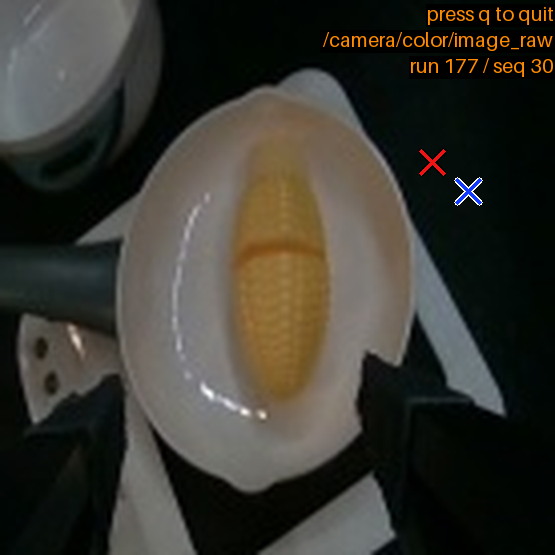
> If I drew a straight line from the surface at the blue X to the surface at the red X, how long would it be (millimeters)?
19
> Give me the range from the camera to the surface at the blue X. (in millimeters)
304
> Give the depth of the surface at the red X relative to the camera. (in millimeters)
309
